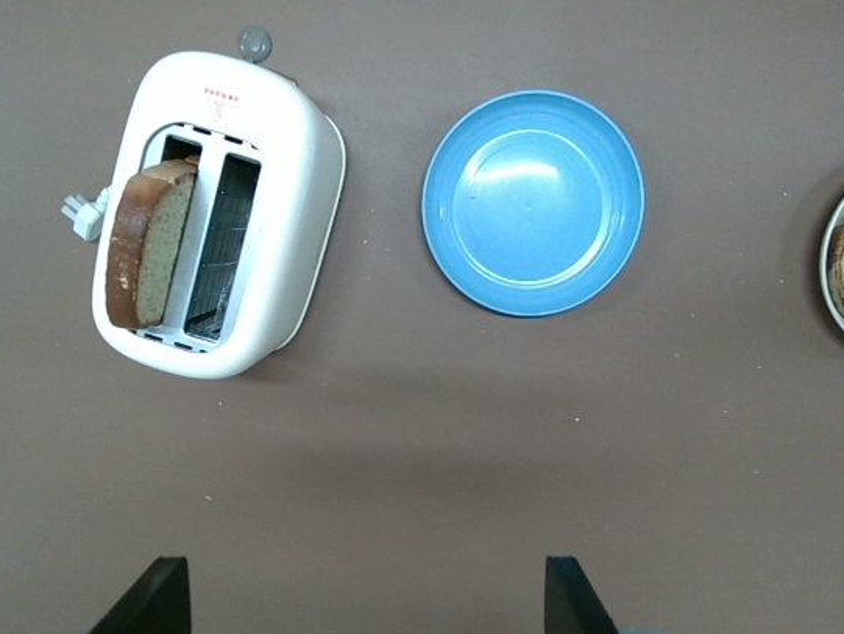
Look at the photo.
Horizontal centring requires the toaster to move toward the right.
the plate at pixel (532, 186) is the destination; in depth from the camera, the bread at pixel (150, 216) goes farther
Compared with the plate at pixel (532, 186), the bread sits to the left in the photo.
